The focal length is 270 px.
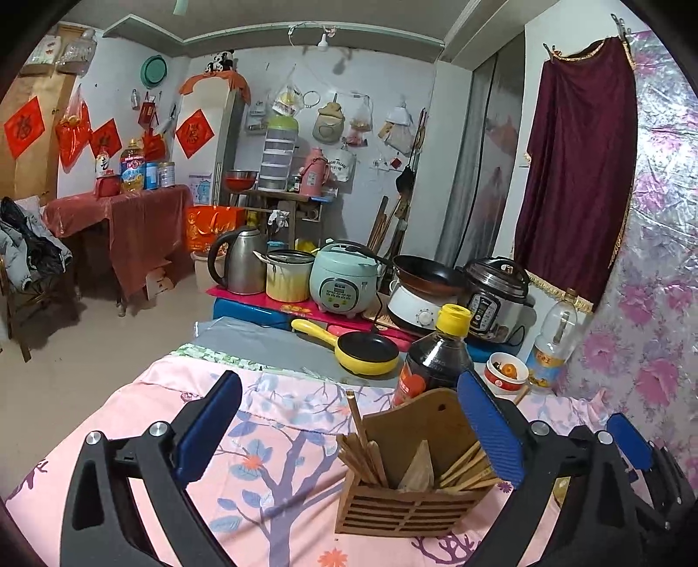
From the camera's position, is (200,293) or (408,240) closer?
(200,293)

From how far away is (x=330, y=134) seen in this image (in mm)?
1913

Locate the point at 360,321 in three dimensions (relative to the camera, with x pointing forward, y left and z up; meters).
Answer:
(0.836, -0.032, -0.075)

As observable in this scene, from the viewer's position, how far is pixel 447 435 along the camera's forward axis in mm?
242

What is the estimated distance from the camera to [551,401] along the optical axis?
1.574ft

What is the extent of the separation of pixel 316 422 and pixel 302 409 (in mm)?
35

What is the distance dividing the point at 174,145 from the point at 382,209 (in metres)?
1.950

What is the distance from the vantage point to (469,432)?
0.240 meters

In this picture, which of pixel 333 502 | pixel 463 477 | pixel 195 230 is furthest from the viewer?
pixel 195 230

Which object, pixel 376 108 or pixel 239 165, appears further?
pixel 239 165

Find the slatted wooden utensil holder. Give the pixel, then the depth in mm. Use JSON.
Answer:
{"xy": [410, 502], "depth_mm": 201}

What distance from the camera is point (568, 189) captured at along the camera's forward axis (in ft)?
2.051

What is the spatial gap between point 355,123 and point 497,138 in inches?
47.99

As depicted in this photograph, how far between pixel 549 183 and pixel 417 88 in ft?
5.477

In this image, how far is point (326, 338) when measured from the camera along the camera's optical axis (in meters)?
0.659

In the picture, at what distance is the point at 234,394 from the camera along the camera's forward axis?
10.0 centimetres

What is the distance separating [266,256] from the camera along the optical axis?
0.828 m

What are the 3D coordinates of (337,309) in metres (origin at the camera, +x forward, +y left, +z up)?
(0.812, 0.038, -0.039)

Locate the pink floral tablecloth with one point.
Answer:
(153, 419)
